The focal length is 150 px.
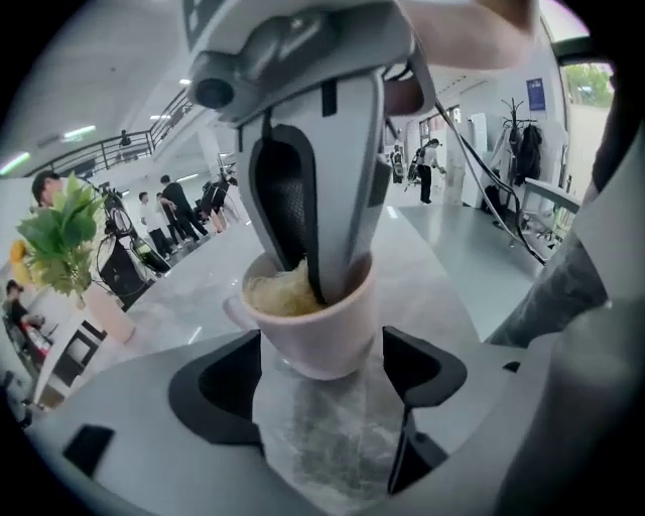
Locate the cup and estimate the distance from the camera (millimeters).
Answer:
(314, 328), 71 millimeters

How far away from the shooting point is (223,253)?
36.4cm

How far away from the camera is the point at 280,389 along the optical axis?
0.102 m

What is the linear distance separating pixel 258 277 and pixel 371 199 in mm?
92

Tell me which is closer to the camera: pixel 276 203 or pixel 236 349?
pixel 236 349

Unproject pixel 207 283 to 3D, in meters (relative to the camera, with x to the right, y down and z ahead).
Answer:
(-0.229, 0.053, 0.254)

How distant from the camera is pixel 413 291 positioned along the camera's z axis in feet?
0.535

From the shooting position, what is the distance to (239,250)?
0.357 metres

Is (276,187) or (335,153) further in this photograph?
(276,187)

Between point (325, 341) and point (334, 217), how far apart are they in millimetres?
66

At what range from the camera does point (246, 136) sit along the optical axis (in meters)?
0.081

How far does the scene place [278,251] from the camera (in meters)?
0.101

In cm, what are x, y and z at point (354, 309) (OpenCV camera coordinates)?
(1.6, 2.8, 7.6)

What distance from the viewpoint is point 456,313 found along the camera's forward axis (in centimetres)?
12.5

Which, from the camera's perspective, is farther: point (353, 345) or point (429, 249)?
point (429, 249)

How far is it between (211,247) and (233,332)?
1.306 feet

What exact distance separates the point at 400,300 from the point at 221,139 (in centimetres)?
438.0

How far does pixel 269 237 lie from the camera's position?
10.0cm
